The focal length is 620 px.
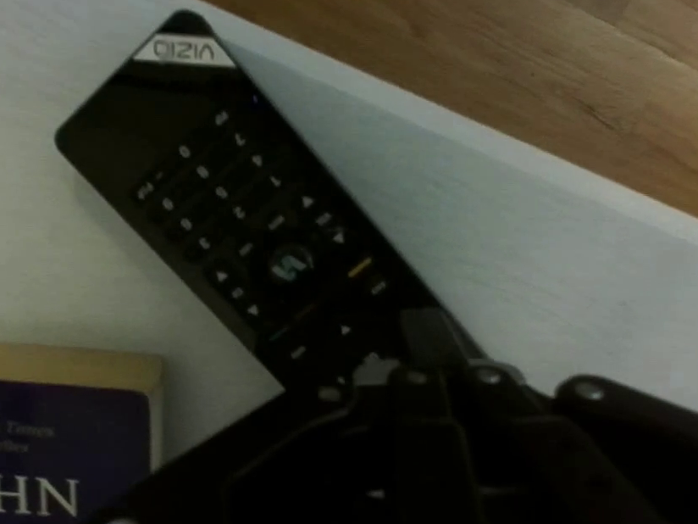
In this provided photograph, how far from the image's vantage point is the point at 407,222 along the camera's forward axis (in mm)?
208

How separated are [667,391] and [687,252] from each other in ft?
0.17

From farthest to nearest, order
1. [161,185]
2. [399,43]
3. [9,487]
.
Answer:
[399,43] > [9,487] > [161,185]

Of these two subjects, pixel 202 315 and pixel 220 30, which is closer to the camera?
pixel 220 30

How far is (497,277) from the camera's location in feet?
0.70

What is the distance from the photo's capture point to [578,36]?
820mm

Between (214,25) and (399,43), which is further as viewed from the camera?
(399,43)

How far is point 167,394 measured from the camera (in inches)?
8.70

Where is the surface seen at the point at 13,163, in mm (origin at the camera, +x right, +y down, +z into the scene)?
(-110, -32, 197)

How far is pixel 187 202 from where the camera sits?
17.6 cm

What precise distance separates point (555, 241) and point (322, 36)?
67.7 centimetres

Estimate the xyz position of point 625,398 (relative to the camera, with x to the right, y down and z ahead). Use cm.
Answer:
(5.2, 2.6, 12.1)

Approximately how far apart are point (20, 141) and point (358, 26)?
2.238 ft

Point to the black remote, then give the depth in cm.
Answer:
[246, 198], 17.6 cm

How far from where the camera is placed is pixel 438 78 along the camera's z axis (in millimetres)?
834

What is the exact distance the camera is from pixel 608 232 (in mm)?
211

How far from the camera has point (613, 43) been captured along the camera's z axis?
2.702 ft

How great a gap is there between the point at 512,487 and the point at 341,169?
0.12 meters
